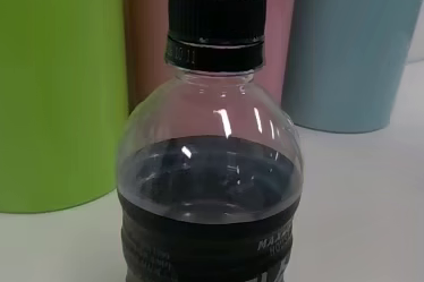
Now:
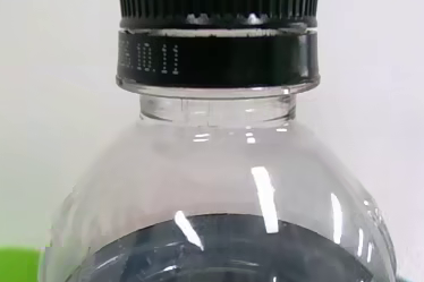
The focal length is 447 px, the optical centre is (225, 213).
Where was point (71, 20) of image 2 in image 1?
out of view
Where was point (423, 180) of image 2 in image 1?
out of view
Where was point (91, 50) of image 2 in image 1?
out of view
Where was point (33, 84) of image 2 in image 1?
out of view
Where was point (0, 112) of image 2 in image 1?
out of view
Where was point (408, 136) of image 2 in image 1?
out of view
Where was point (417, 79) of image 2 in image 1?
out of view
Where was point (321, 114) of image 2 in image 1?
out of view
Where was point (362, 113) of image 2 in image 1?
out of view
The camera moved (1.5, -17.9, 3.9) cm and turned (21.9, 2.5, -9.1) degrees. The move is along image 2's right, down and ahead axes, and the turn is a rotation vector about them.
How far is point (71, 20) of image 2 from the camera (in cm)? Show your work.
In image 1: out of view, so can't triangulate
Depth: about 37.1 cm
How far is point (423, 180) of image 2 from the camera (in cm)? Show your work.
In image 1: out of view, so can't triangulate
Depth: about 65.0 cm
